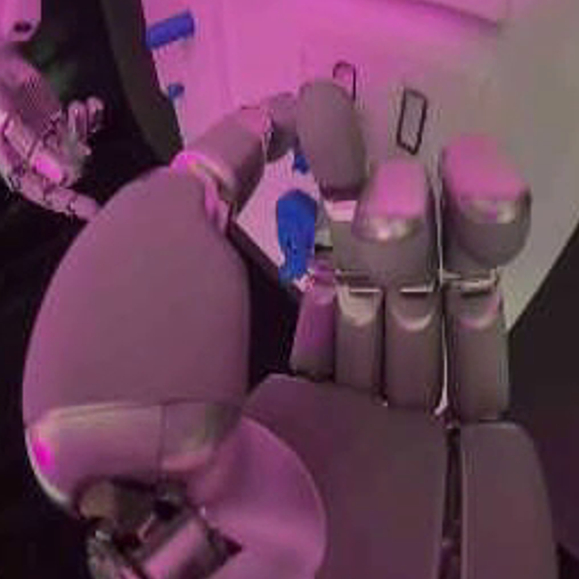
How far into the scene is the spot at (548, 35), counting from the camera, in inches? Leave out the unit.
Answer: 2.5
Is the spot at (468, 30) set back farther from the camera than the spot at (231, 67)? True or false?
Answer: false
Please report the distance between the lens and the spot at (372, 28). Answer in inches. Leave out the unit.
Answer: 4.3
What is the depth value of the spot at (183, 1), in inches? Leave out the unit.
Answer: 7.5
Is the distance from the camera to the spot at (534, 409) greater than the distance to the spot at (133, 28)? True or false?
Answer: false
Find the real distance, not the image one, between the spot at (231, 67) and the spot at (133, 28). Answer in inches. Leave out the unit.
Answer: 10.8
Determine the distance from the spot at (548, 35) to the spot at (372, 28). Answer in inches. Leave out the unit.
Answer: 2.8
